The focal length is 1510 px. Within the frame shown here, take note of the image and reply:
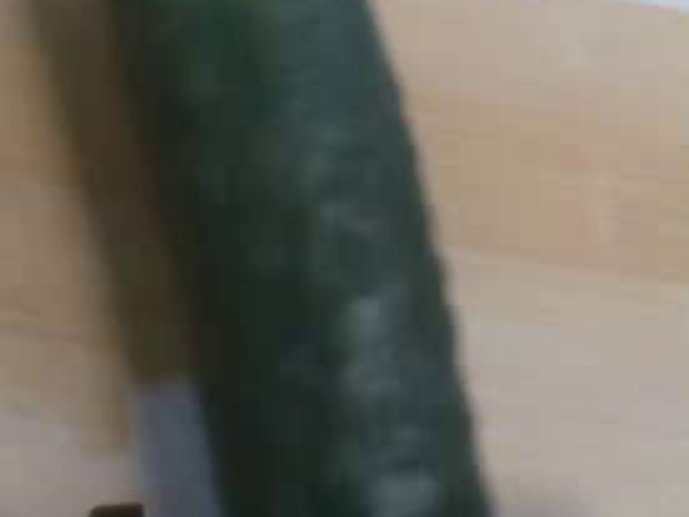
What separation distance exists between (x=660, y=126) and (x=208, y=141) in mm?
89

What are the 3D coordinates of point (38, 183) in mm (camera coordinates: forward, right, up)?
(227, -47, 12)

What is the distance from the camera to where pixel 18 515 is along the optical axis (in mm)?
219

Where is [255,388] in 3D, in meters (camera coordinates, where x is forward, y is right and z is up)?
(0.186, -0.011, -0.016)

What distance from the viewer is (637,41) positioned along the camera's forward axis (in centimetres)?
25.2

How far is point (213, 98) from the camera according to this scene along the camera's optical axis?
19.3 centimetres

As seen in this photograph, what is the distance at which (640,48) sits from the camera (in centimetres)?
25.2

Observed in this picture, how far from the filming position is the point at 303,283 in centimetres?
18.5

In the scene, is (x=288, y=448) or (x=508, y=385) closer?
(x=288, y=448)

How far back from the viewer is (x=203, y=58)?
19.4 centimetres

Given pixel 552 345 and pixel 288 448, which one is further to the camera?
pixel 552 345

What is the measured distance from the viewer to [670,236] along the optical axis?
248mm

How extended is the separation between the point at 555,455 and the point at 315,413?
0.068 m

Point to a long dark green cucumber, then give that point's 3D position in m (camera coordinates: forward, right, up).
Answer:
[273, 186], at (0.189, -0.009, 0.009)

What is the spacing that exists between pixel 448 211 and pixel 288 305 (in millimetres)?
61

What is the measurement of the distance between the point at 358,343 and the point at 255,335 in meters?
0.013

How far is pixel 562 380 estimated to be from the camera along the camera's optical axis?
0.240 m
